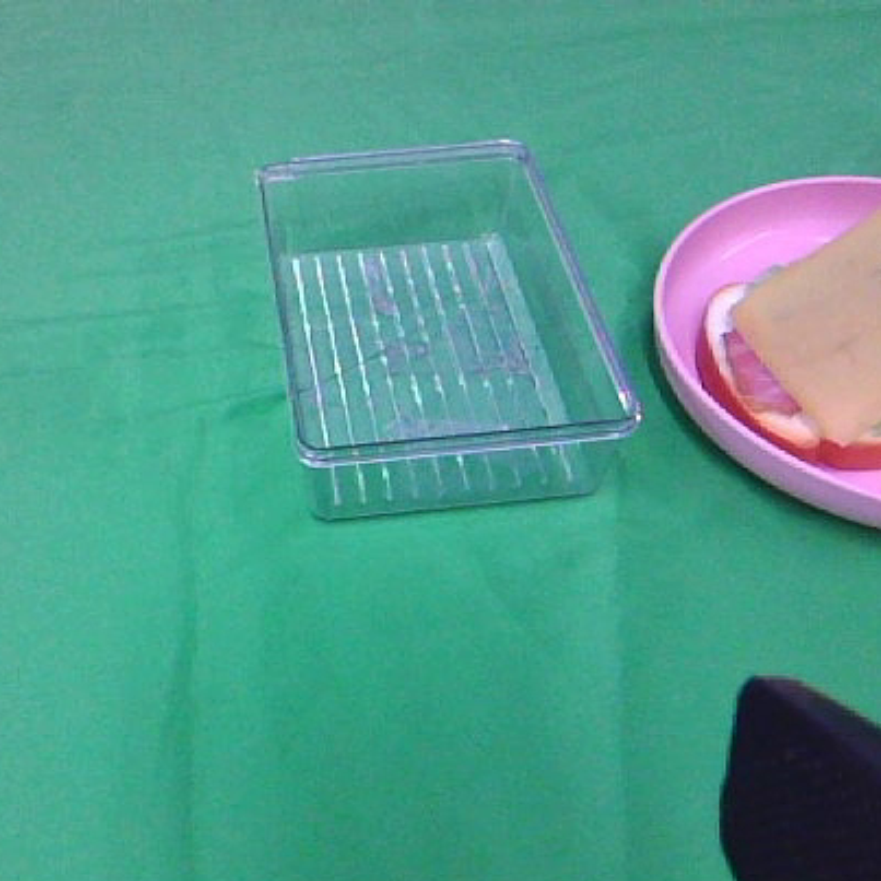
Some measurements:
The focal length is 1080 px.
L/R offset to the yellow cheese slice from the tips?
It comes to 22.2 cm to the right.
How much more must the gripper move forward for its fingers to be level with the yellow cheese slice?
About 33.0 cm.
